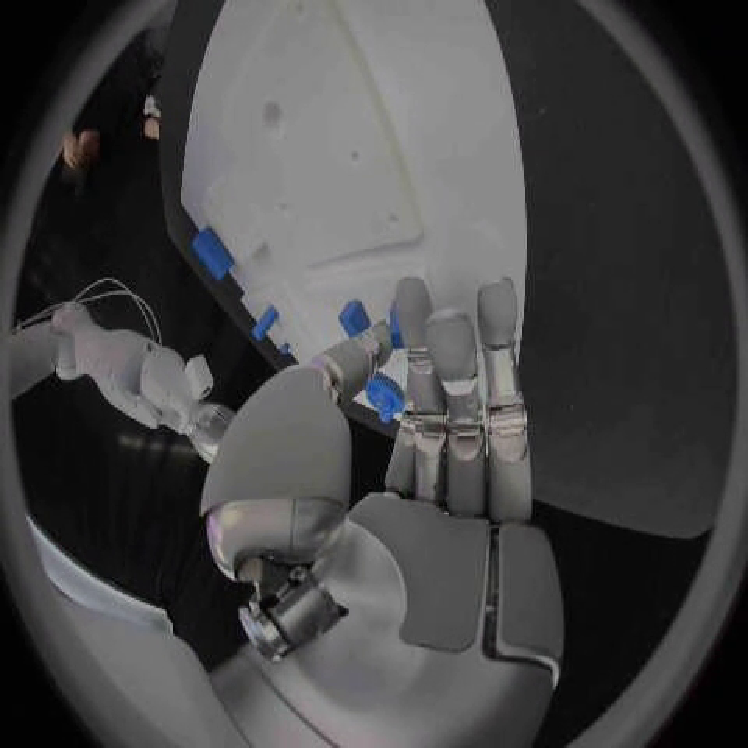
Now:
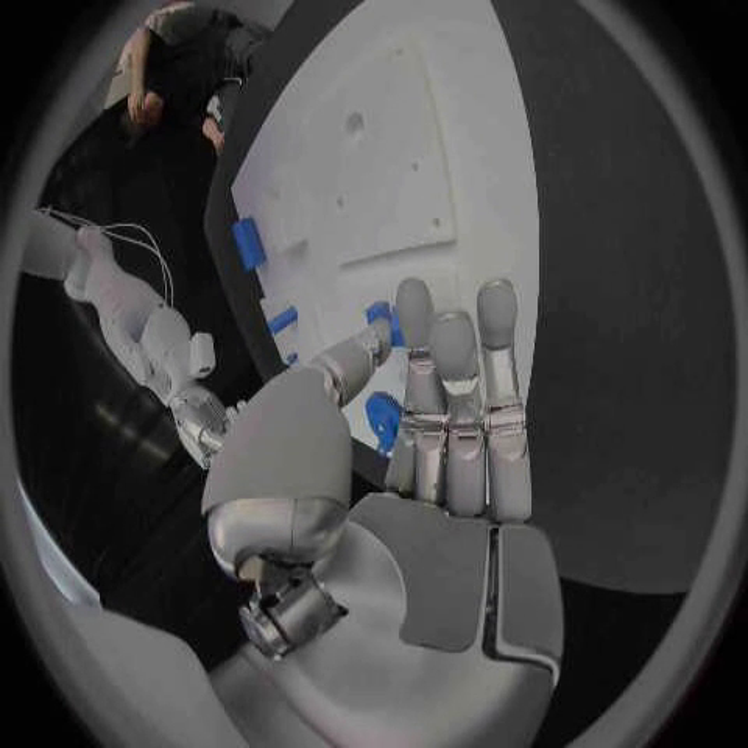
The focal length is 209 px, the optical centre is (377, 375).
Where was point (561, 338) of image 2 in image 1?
[555, 332]
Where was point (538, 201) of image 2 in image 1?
[526, 180]
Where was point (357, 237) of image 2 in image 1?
[313, 243]
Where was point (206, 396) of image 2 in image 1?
[214, 409]
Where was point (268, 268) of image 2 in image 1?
[239, 270]
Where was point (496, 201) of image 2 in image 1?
[468, 183]
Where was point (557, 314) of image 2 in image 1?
[549, 308]
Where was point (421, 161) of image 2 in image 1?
[362, 148]
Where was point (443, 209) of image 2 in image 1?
[400, 205]
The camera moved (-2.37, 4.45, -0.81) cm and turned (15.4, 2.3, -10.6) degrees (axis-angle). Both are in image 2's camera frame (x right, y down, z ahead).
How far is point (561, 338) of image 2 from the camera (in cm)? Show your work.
Same point in image 1: (555, 332)
Lens distortion: too large to triangulate
Depth ≈ 10.6 cm
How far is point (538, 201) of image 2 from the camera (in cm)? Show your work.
Same point in image 1: (526, 180)
Lens distortion: too large to triangulate
Depth ≈ 8.1 cm
